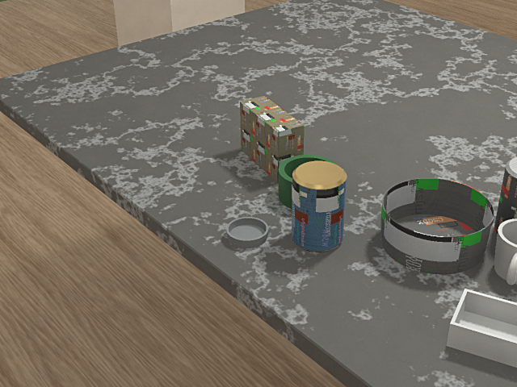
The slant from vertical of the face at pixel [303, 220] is 0 deg.
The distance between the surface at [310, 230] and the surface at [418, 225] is 178 mm.
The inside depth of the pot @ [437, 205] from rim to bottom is 61 mm.
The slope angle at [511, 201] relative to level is 90 deg.
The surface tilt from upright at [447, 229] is 90 deg.
